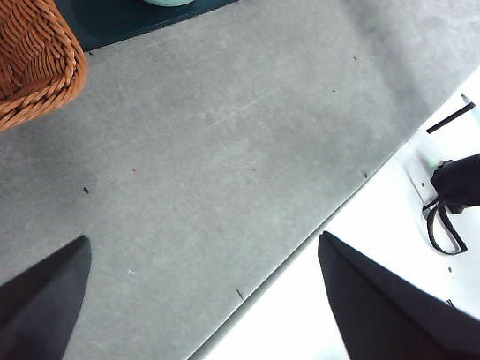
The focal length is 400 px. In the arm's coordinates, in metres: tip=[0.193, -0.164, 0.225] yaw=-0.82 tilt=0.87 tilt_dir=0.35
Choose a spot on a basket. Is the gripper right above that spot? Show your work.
Basket: pixel (14, 66)
Where the gripper would land: (91, 295)
Gap right in the image: about -0.079 m
Gap up in the image: about 0.159 m
Image right, in the arm's axes = (cos(yaw), sin(yaw)) = (cos(-0.82), sin(-0.82)) = (0.682, -0.731)
Image up, in the arm's axes = (-sin(yaw), cos(yaw)) = (0.731, 0.682)
Move = gap right * image right + gap up * image up = -0.079 * (0.682, -0.731) + 0.159 * (0.731, 0.682) = (0.062, 0.166) m
Target = tip + move = (0.193, -0.164) + (0.062, 0.166) = (0.255, 0.002) m
Distance to move = sqrt(0.062^2 + 0.166^2) = 0.177 m
Lined up (within 0.02 m)? 0.177 >= 0.02, so no
